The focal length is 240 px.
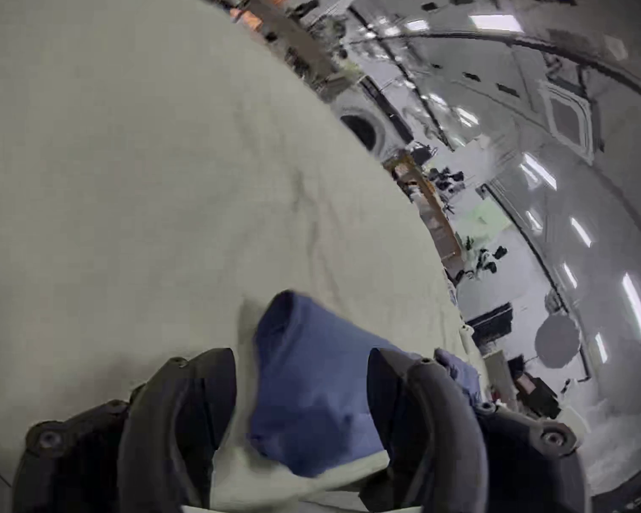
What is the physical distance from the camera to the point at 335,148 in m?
0.550

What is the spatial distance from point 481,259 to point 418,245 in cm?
379.9

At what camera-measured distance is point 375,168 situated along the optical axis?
951 millimetres

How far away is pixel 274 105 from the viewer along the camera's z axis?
0.375m

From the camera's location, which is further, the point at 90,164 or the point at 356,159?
the point at 356,159

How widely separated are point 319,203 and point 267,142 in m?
0.105

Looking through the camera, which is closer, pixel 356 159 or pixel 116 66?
pixel 116 66

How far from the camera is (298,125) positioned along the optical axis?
0.417m

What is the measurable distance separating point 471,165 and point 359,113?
21.196 ft

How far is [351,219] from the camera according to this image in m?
0.391

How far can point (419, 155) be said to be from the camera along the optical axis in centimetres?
216.0

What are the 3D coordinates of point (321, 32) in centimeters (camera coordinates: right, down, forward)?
(4.8, -146.1, 114.0)

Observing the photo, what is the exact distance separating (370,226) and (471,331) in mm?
762

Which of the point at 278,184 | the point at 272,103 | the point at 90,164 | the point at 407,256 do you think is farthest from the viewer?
the point at 407,256

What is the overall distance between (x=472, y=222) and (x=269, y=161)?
237.10 inches

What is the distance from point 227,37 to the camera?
0.386 m

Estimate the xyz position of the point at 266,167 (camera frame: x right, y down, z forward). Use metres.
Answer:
(-0.059, -0.098, 0.251)

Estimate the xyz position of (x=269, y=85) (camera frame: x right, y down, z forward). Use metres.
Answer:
(-0.099, -0.357, 0.416)

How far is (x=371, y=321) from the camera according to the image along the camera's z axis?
29.2 cm

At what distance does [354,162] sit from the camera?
655 mm

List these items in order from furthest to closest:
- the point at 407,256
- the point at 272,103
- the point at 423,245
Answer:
the point at 423,245 > the point at 407,256 > the point at 272,103

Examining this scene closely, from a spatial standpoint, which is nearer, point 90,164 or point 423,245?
point 90,164

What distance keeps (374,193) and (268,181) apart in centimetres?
46.4
